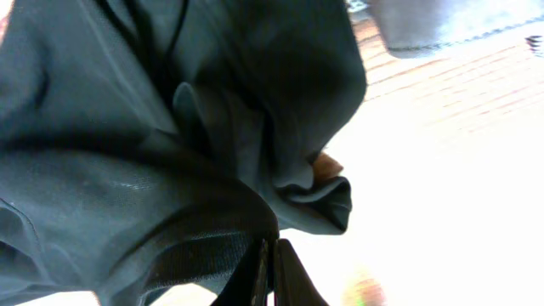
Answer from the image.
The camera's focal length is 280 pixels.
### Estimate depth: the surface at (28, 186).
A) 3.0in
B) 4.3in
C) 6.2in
C)

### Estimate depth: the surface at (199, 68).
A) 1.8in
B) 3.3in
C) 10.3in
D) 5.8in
D)

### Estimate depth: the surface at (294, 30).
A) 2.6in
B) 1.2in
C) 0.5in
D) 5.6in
D)

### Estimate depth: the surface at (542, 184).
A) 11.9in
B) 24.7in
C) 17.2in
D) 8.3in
D)

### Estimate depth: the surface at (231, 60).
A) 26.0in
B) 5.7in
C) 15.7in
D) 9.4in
B)

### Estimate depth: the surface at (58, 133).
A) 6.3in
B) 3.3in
A)

